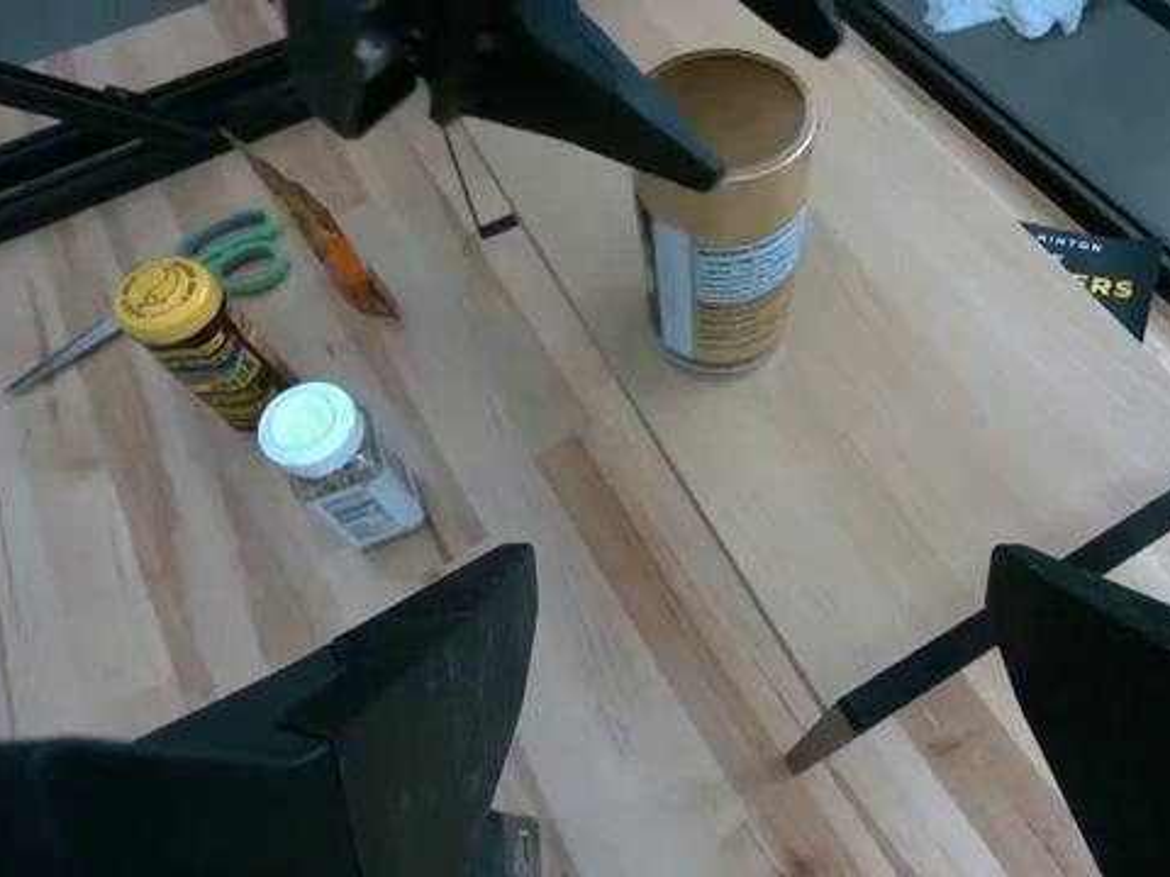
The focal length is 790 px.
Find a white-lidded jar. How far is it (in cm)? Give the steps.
Pixel: (318, 437)
Edges: (302, 498), (378, 437)
Apparent size = √((378 − 302)² + (498 − 437)²) = 97 px
True size ≈ 4.5 cm
Depth = focal length × true size / apparent size = 790 × 4.5 / 97 = 36.6 cm
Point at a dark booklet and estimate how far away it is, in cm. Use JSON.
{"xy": [1112, 264], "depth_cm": 49.8}
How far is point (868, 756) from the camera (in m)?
0.393
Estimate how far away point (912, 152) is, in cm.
38.1
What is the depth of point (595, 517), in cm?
45.4
